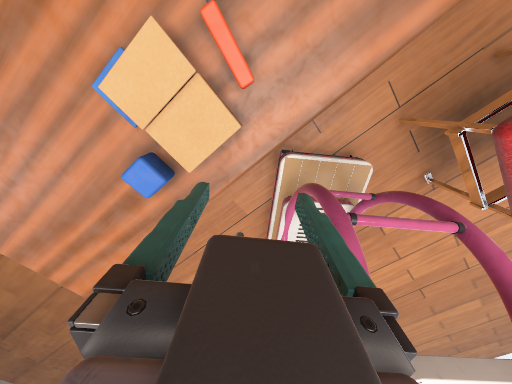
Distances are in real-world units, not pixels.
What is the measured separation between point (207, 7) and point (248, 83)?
103mm

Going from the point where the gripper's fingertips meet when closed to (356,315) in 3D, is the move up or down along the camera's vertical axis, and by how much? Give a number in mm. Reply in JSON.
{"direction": "down", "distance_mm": 35}

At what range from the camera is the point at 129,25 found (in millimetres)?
264

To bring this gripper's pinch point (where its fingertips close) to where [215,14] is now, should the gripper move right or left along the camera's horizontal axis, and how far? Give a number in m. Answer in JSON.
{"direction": "left", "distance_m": 0.053}

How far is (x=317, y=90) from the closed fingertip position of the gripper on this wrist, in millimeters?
242

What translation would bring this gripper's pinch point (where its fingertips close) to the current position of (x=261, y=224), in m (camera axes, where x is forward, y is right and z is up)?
(1.156, 0.043, -0.235)

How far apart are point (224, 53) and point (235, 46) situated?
1.8 cm

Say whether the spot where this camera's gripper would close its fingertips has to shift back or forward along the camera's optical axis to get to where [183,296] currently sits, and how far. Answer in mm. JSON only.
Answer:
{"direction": "back", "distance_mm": 114}

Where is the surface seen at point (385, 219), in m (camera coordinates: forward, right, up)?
(0.447, 0.321, -0.068)

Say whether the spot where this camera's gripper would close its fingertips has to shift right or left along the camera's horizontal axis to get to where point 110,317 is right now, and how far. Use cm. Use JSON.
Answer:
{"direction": "left", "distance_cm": 3.6}

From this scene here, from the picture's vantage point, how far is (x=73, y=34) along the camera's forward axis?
268 mm

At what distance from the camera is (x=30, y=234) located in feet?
1.40

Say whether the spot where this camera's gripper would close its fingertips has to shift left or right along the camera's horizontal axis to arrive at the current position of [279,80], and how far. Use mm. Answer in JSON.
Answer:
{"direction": "right", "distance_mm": 41}

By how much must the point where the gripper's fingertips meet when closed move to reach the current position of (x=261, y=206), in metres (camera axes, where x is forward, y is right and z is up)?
(1.091, 0.041, -0.098)

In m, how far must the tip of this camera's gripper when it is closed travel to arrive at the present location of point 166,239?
0.09

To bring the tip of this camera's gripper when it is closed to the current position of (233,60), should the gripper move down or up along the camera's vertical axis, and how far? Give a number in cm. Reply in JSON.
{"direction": "up", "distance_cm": 19.9}

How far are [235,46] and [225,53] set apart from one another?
0.056 ft

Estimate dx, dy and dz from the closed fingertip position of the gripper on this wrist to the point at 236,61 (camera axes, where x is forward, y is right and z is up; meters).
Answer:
(0.100, -0.027, 0.198)

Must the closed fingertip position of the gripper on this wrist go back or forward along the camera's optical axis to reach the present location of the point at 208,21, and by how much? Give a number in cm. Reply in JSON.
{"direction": "forward", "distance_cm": 8.0}

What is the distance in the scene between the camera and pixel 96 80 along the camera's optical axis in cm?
28.8
